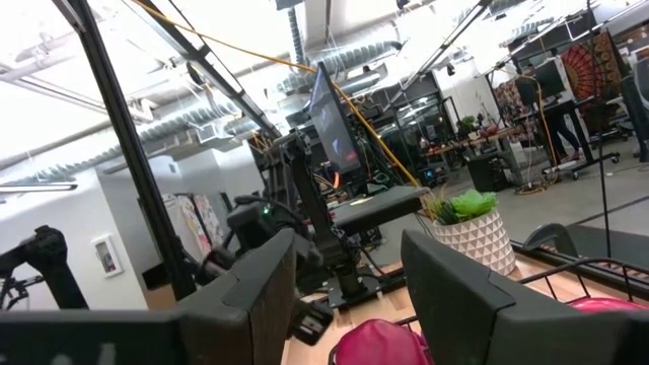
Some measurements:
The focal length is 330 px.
Find the distance between the spot at pixel (446, 167) and the spot at pixel (616, 198). I need it in centimetres. Round it. Write numbers in words. -> Two hundred sixty-six centimetres
How far off is the spot at pixel (424, 117) from whoever took this picture? I need it in centimetres. Round it. Write numbers in words. -> Five hundred fifty-four centimetres
Where along the depth axis is the spot at pixel (288, 121), counting from the camera? I need it in centimetres. Round it. Write numbers in words. -> Five hundred thirty-six centimetres
How much more distant than the spot at pixel (599, 284) is the spot at pixel (446, 167)? I need it in centimetres. Round it. Write numbers in words. -> Five hundred three centimetres
Would you say the spot at pixel (289, 197) or the spot at pixel (138, 253) is farther from the camera? -> The spot at pixel (138, 253)
How far into the scene is the spot at pixel (616, 198), counting from the camera? I need it in centimetres. Round it. Write numbers in words. -> Two hundred ninety-six centimetres
how far apart the spot at pixel (138, 253) and the spot at pixel (288, 121)
I need it in centimetres. Round it. Write numbers in words. -> Three hundred twelve centimetres
